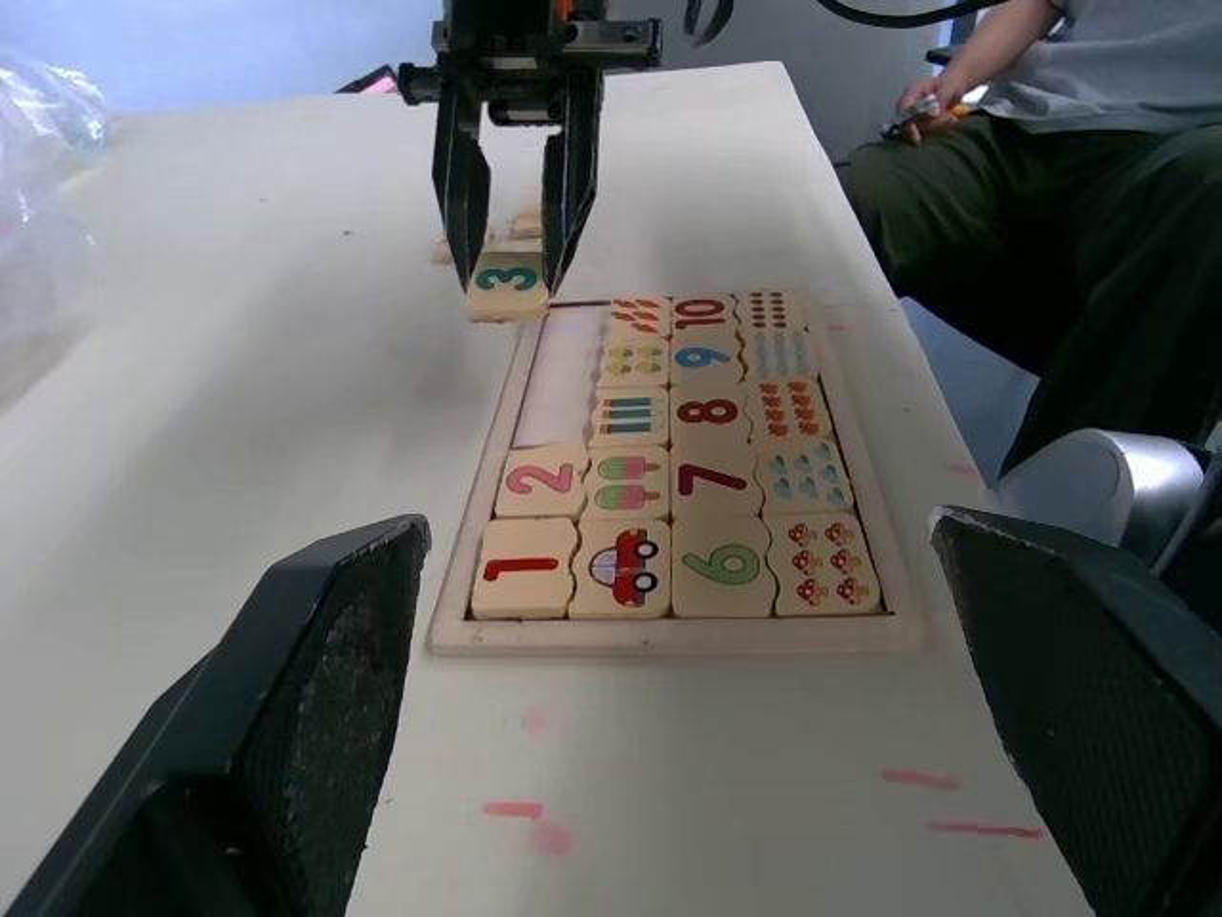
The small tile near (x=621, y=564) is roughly 2.7 cm across.
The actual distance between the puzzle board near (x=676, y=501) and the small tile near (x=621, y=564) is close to 3.1 cm.
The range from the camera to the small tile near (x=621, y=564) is 21.5 cm.
